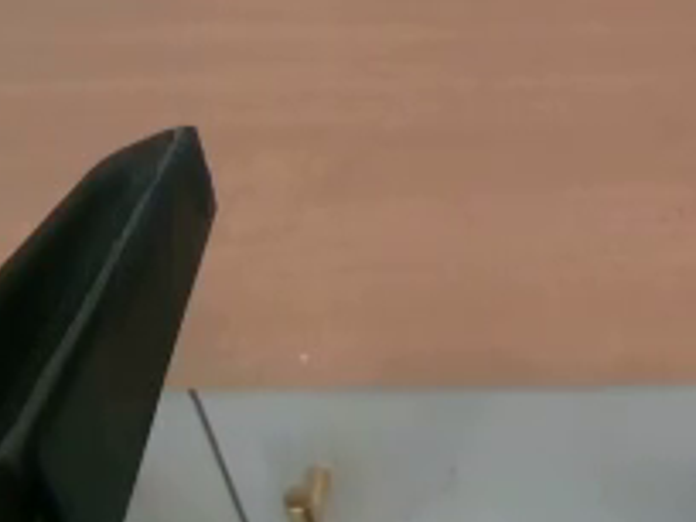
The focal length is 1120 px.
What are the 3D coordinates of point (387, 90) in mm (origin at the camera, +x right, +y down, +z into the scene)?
(18, -75, 490)

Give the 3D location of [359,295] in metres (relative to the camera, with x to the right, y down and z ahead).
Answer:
(0.006, 0.012, 0.412)

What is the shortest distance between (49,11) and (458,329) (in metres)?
0.294

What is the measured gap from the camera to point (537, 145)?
45.3cm

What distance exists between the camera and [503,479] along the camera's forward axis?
0.428 metres

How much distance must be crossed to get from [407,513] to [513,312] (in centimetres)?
10.9

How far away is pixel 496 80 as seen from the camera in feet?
1.593

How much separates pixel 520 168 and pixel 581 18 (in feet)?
0.351

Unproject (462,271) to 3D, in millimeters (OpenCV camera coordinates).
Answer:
(43, 3, 412)

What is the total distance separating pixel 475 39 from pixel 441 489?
0.204 metres

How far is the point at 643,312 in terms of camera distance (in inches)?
15.15

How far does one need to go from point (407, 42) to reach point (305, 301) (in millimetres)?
158

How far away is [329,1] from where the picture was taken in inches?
21.50

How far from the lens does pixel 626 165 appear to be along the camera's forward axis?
0.436 m

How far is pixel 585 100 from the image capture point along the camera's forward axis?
0.468m

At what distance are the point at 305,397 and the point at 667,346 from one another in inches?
4.91

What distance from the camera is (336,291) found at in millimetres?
414

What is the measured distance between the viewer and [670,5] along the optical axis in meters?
0.507
